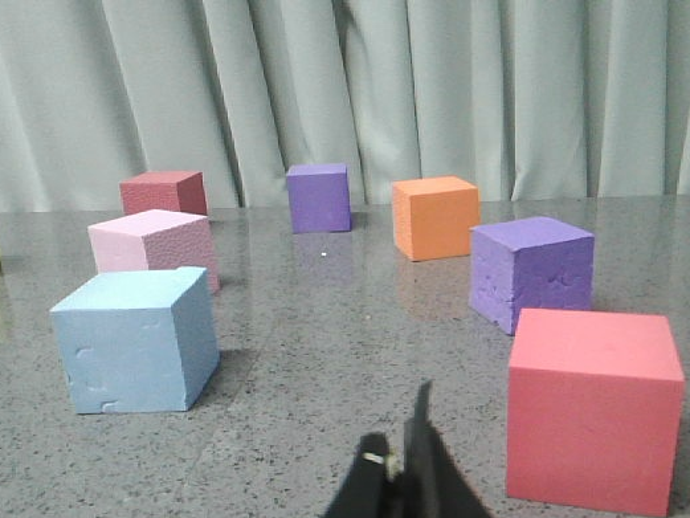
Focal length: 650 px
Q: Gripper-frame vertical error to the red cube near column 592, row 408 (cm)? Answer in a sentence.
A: The TCP, moving up or down in the tool frame to center on the red cube near column 592, row 408, needs to go 5.1 centimeters down.
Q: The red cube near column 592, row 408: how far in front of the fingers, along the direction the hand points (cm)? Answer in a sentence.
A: Counting only the direction the gripper points, the red cube near column 592, row 408 is ahead of the jaw tips by 11.5 centimeters.
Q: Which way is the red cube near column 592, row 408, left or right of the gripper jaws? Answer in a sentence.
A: From the hand's current position, the red cube near column 592, row 408 is to the right.
